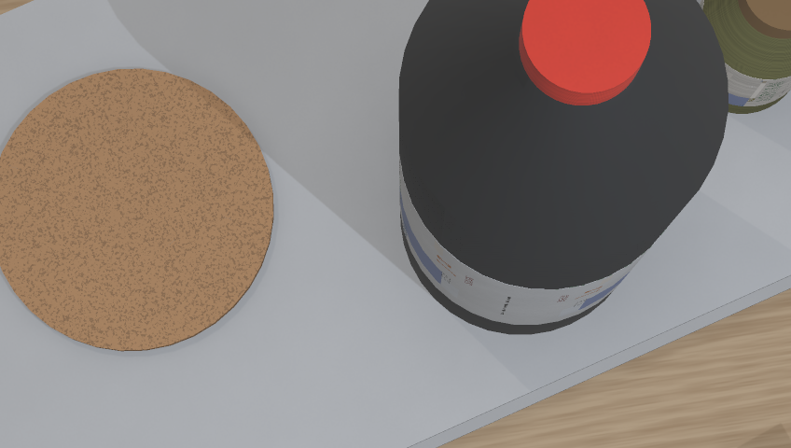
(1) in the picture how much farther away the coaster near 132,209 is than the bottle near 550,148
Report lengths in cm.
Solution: 27.0
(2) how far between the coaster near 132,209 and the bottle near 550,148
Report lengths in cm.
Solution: 30.2
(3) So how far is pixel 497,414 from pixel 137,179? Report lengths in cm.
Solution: 21.9
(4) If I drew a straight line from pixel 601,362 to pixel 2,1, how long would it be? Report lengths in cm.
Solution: 30.7
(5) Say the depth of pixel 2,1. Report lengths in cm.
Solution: 100.7
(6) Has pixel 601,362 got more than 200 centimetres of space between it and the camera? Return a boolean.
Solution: false
